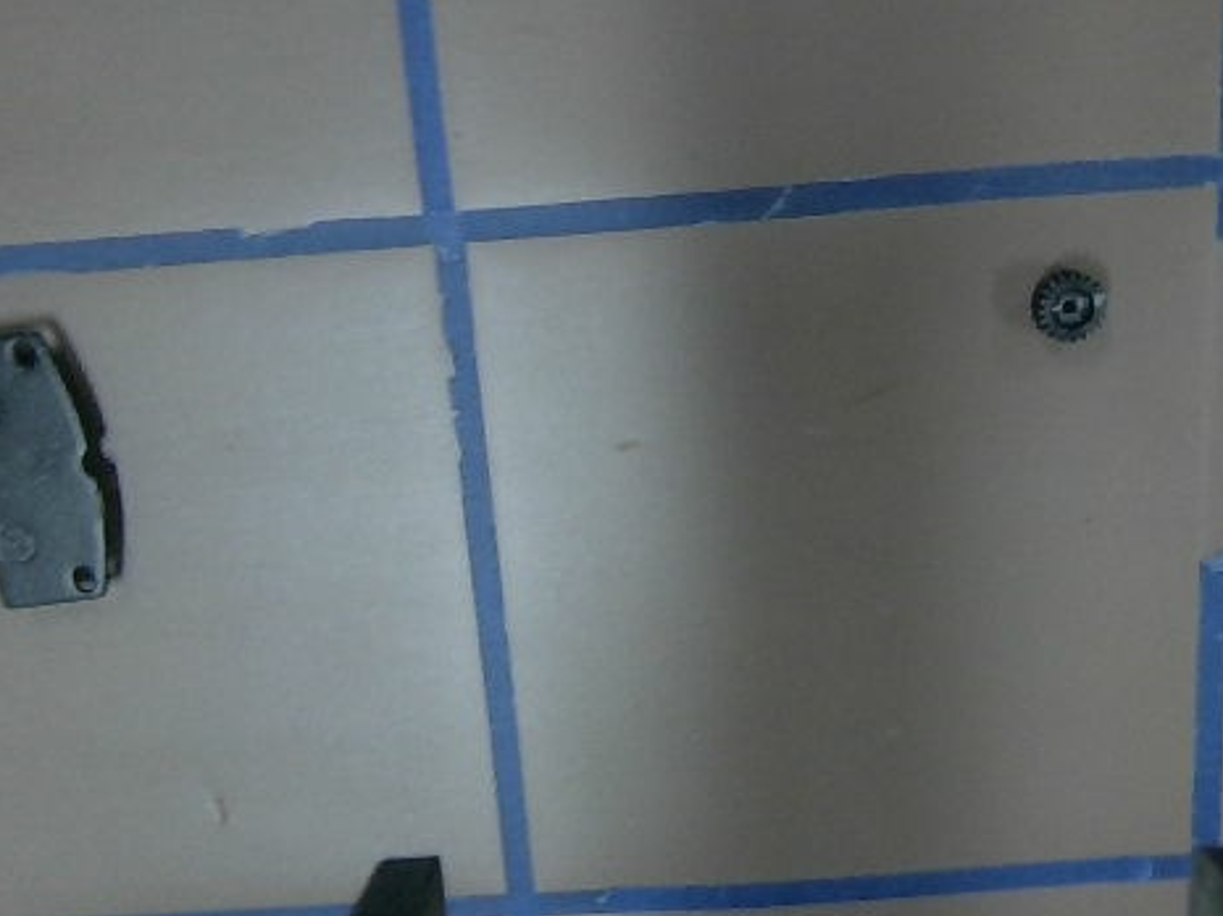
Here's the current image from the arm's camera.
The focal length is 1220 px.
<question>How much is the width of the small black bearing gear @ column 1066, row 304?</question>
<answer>~2.2 cm</answer>
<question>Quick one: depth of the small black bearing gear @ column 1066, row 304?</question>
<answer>~37.5 cm</answer>
